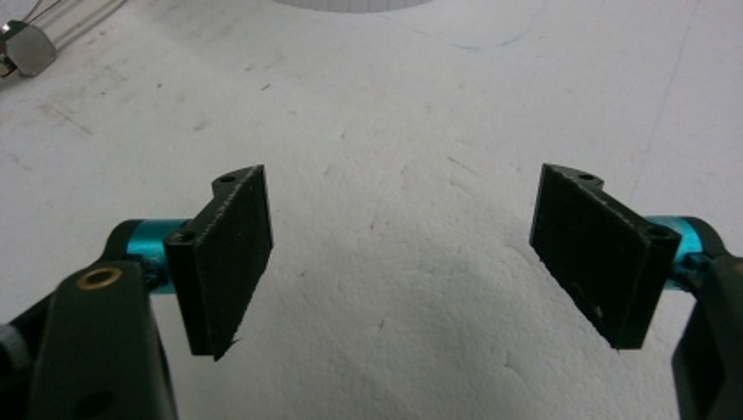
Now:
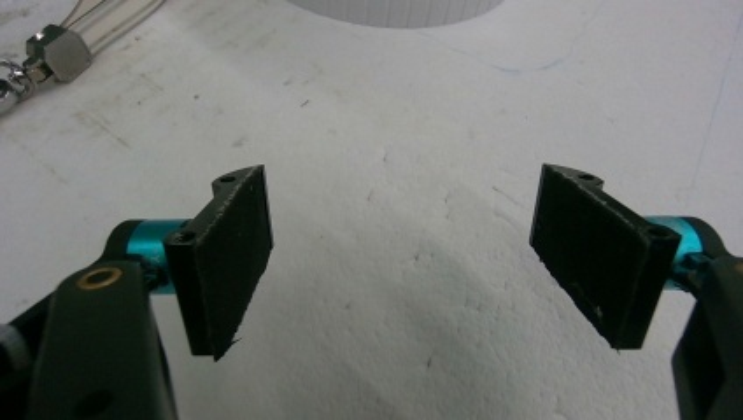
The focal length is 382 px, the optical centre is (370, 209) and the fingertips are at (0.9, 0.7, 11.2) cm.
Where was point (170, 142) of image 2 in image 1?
[133, 129]
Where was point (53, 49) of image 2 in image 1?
[15, 44]
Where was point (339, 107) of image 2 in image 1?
[298, 89]
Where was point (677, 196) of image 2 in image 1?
[632, 160]
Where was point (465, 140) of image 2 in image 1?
[423, 115]
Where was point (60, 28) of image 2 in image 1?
[21, 23]
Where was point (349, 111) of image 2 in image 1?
[309, 92]
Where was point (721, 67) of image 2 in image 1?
[679, 36]
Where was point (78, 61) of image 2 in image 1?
[42, 56]
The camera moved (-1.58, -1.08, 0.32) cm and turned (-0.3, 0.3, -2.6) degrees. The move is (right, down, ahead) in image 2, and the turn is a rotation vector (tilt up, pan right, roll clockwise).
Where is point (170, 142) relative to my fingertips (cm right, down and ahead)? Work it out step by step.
Same point in image 1: (133, 129)
Lens distortion: small
With the camera's turn undone = (133, 129) rotated by (0.3, -0.3, 2.6) degrees = (134, 116)
Disparity in x = 134 − 170 = -36 px
Pixels from centre = 134 − 370 = -236 px
Depth = (focal length × move right − pixels from centre × move ahead) ÷ disparity = (382 × (-1.58) − (-236) × 0.32) ÷ (-36) = (-603.56 − (-75.52)) ÷ (-36) = -528.04 ÷ (-36) = 14.7 cm
Right of the camera = (x − centre x) × depth ÷ focal length = (170 − 370) × 14.7 ÷ 382 = -7.7 cm
Down from the camera = (y − centre y) × depth ÷ focal length = (142 − 209) × 14.7 ÷ 382 = -2.6 cm
From the fingertips = (right, down, depth) − fingertips = (-7.7, -2.6, 14.7) − (0.9, 0.7, 11.2) = (-8.6, -3.3, 3.5) cm
Would the fingertips close on that exact spot? no
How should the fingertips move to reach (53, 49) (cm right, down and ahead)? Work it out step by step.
Same point in image 1: (15, 44)
Lens distortion: small
With the camera's turn undone = (15, 44) rotated by (0.3, -0.3, 2.6) degrees = (18, 25)
Disparity in x = 18 − 53 = -35 px
Pixels from centre = 18 − 370 = -352 px
Depth = (focal length × move right − pixels from centre × move ahead) ÷ disparity = (382 × (-1.58) − (-352) × 0.32) ÷ (-35) = (-603.56 − (-112.64)) ÷ (-35) = -490.92 ÷ (-35) = 14.0 cm
Right of the camera = (x − centre x) × depth ÷ focal length = (53 − 370) × 14.0 ÷ 382 = -11.6 cm
Down from the camera = (y − centre y) × depth ÷ focal length = (49 − 209) × 14.0 ÷ 382 = -5.9 cm
From the fingertips = (right, down, depth) − fingertips = (-11.6, -5.9, 14.0) − (0.9, 0.7, 11.2) = (-12.5, -6.6, 2.8) cm
Would the fingertips close on that exact spot? no
